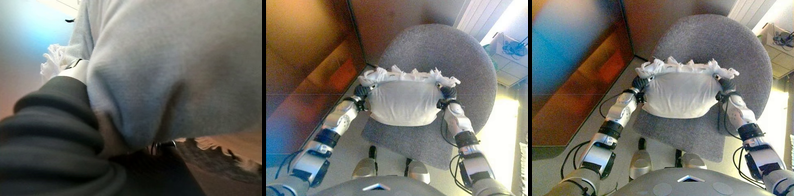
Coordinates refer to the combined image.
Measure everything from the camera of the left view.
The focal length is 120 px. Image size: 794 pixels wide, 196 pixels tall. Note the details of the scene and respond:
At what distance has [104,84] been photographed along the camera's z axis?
0.068 meters

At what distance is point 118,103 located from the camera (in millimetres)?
69

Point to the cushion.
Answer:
(171, 61)

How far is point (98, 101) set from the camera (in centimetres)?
6.9

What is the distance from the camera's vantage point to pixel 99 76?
0.222ft

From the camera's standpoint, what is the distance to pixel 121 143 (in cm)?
7.8

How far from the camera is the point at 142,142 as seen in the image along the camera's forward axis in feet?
0.251

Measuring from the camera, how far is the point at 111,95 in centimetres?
6.9

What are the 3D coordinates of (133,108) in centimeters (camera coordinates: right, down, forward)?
(0.7, 0.4, 6.8)

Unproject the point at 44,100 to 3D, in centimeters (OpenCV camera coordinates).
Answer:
(-3.4, 0.0, 5.4)

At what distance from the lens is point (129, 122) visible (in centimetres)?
7.2
